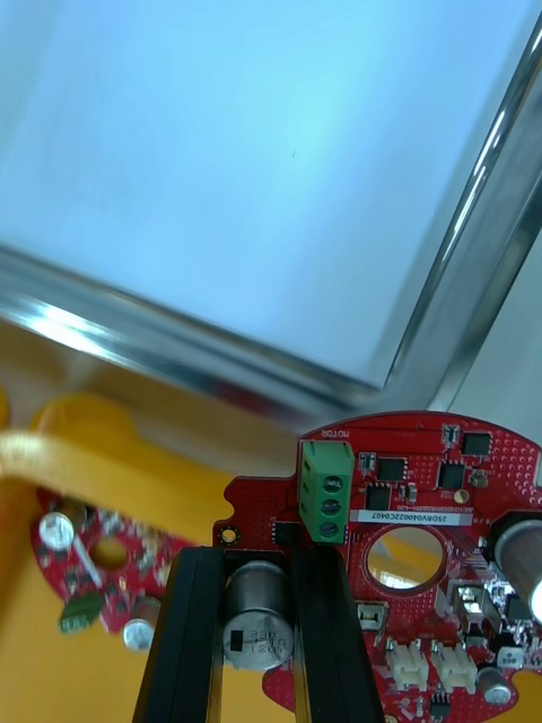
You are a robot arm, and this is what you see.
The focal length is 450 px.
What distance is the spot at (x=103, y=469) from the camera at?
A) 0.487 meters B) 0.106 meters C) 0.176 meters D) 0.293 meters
C) 0.176 meters
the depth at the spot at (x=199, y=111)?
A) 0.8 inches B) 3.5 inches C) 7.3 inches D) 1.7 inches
C) 7.3 inches
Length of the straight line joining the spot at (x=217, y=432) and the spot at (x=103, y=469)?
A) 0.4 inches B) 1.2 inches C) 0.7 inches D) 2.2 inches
D) 2.2 inches
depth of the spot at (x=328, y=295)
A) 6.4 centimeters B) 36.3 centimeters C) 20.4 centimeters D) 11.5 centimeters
C) 20.4 centimeters
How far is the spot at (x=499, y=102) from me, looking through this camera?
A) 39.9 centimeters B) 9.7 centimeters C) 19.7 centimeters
C) 19.7 centimeters
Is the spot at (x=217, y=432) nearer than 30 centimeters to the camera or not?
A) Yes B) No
A) Yes
